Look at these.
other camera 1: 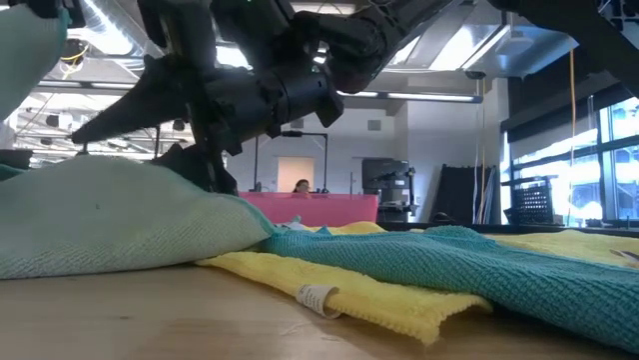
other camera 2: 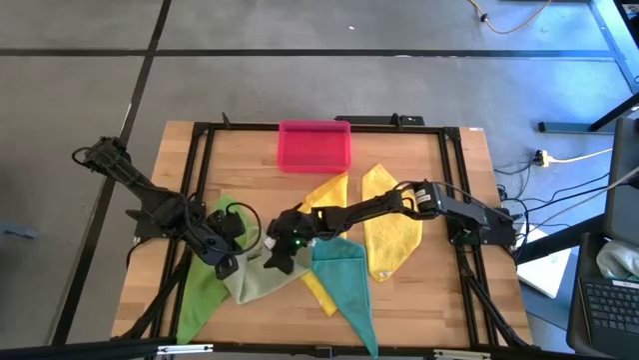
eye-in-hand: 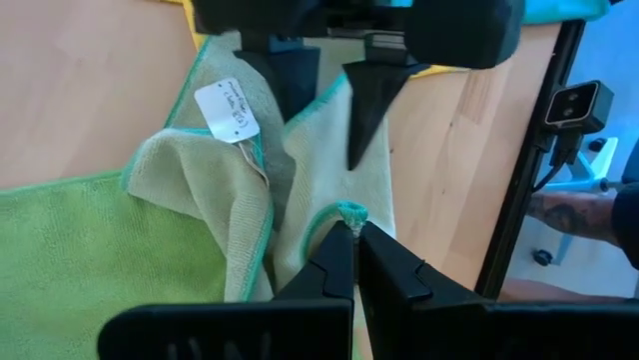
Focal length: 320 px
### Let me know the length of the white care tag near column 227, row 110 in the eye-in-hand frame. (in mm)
52

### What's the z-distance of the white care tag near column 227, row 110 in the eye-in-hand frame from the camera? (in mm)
262

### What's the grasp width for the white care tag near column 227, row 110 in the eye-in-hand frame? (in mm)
36

